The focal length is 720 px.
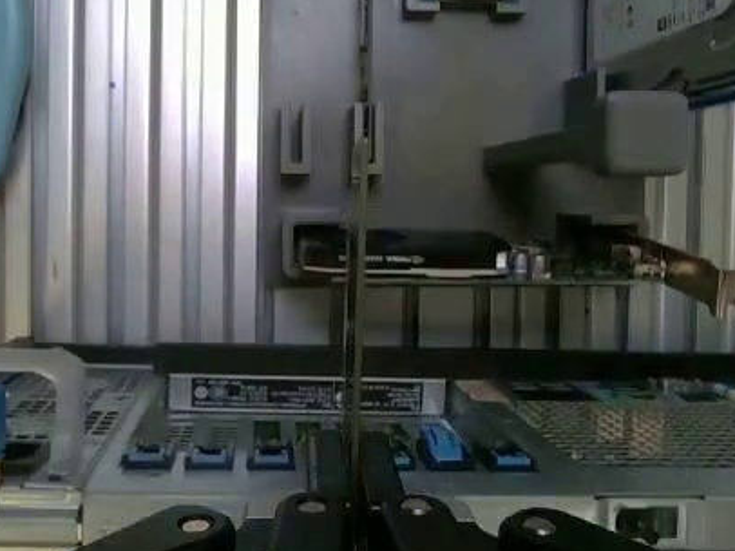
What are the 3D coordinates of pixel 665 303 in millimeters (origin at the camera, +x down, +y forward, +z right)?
(15, 419, 166)

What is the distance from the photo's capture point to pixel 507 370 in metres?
0.387

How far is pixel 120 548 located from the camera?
9.3 centimetres

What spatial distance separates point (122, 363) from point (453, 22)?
0.820ft

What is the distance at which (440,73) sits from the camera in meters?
0.377

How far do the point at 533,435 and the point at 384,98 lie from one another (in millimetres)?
184

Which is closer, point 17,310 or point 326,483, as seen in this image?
point 326,483

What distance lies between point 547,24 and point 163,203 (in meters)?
0.226

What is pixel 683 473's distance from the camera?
10.19 inches

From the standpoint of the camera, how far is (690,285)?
303 mm

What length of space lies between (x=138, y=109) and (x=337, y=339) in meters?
0.161

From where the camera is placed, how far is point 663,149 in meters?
0.252

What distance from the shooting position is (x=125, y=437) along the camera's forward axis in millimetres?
264

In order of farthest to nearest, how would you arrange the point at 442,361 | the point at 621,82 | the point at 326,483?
the point at 442,361 → the point at 621,82 → the point at 326,483

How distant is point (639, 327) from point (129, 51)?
0.318 m

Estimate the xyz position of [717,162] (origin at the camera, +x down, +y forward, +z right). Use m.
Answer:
(-0.064, 0.417, 0.196)

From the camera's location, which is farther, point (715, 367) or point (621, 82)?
point (715, 367)

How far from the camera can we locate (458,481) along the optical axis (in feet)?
0.785

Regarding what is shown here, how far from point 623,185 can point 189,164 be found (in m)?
0.234

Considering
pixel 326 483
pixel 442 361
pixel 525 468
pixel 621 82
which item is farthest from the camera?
pixel 442 361

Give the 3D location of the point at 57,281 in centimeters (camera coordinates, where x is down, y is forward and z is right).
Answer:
(0.4, 35.8, -16.2)

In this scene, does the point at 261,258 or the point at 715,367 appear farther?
the point at 715,367

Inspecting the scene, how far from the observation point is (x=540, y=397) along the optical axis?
0.358 meters
